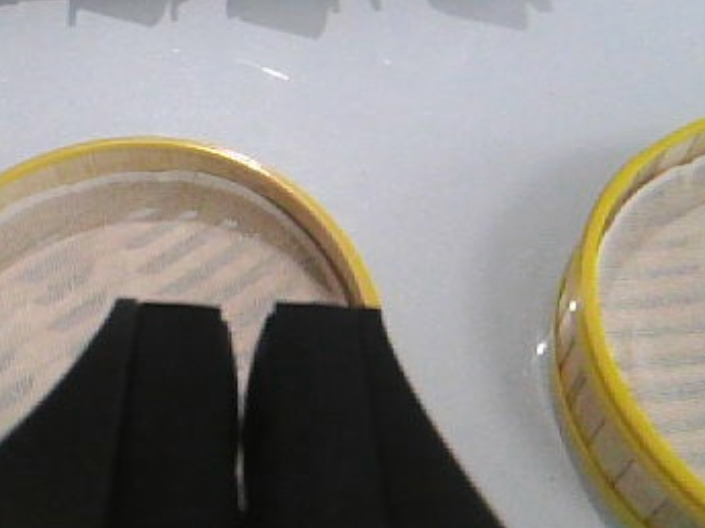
**The spot at (550, 15): less than 300 mm from camera?**
no

**How far off is the spot at (509, 467) from whoever took this picture, in millimeters?**
465 mm

**Estimate the true distance between the spot at (564, 322) and the spot at (242, 84). Give it in millimeters.**
225 mm

**Is the spot at (564, 322) nearer to the camera than the spot at (439, 459), or the other way round?**
the spot at (439, 459)

**Need depth of the spot at (21, 123) from the camera. Give it in millimeters.**
547 mm

**300 mm — is the spot at (242, 84) closer than that to the camera?**
no

**What's the distance from my viewpoint to the spot at (142, 283), in millimeters?**
498 mm

